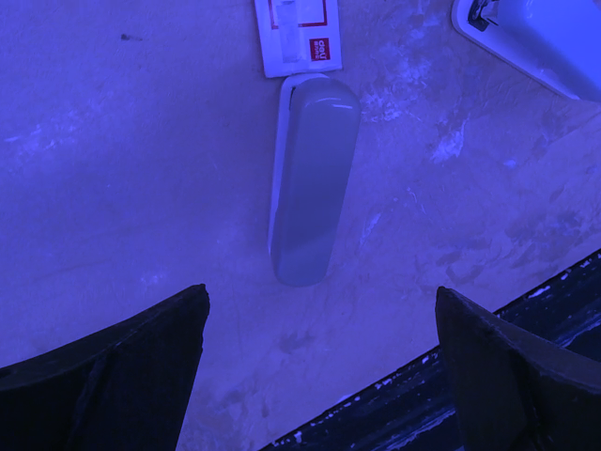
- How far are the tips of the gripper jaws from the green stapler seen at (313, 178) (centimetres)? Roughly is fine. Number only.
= 6
